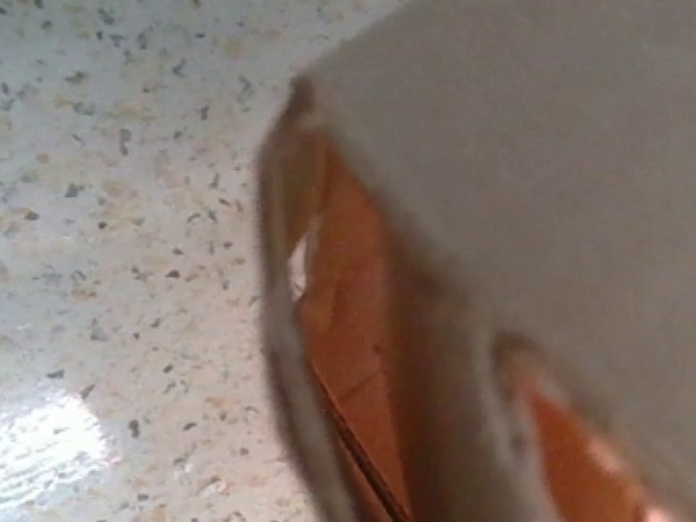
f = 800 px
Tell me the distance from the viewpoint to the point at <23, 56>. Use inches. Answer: 6.0 in
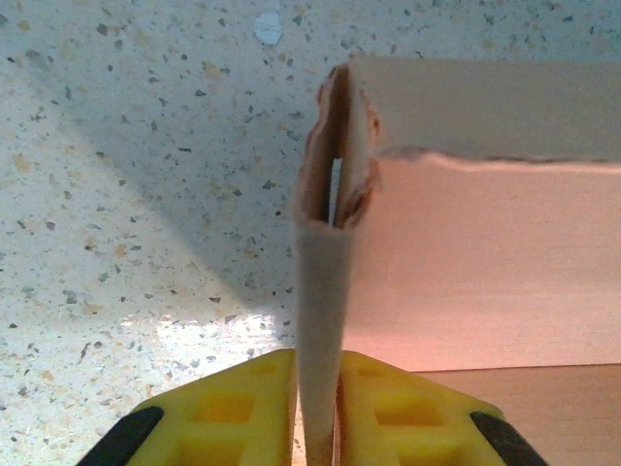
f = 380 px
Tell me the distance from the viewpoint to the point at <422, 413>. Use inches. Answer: 2.7 in
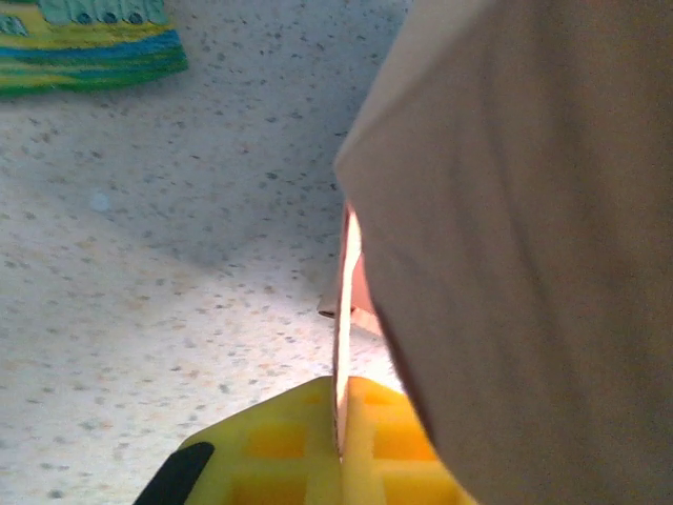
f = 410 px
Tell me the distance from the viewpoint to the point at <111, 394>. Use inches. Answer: 6.6 in
